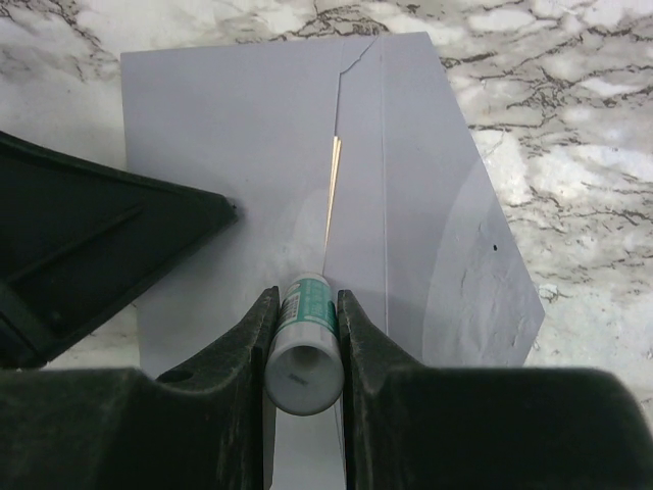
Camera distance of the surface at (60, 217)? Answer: Close to 123 millimeters.
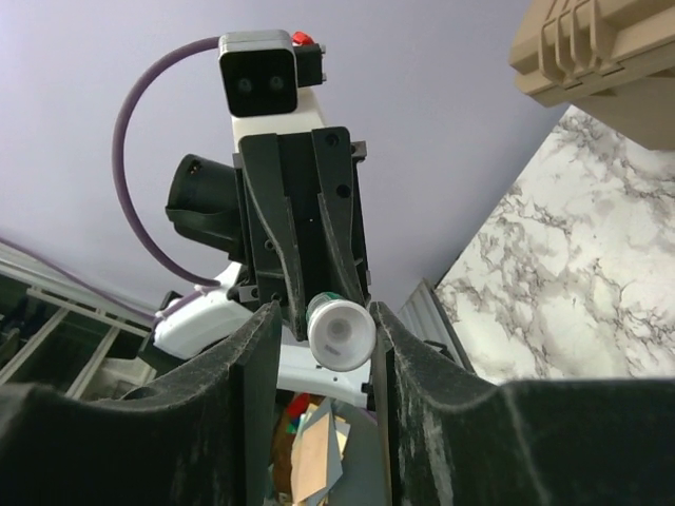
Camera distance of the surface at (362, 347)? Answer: Close to 121 millimeters.
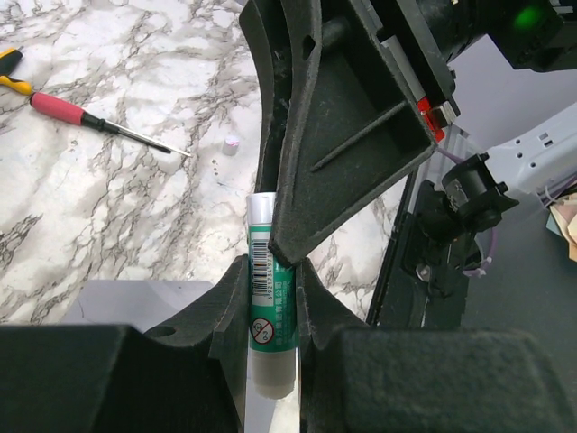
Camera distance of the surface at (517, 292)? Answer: Close to 570 millimeters.
